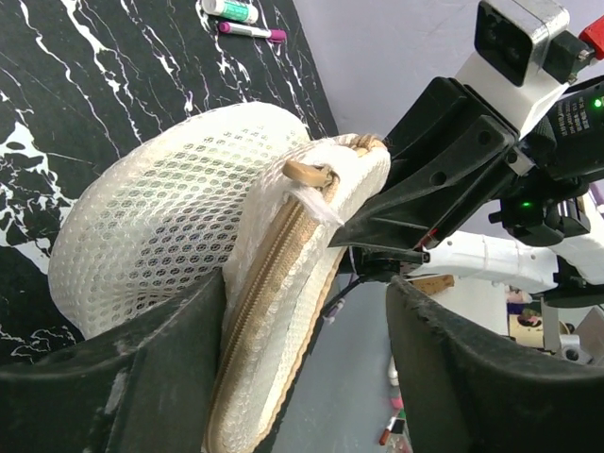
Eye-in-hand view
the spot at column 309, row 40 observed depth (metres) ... 0.650
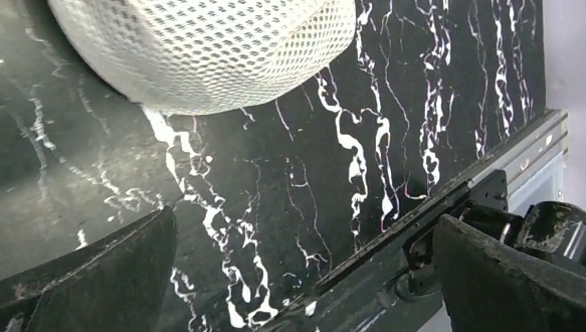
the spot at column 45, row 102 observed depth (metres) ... 0.233
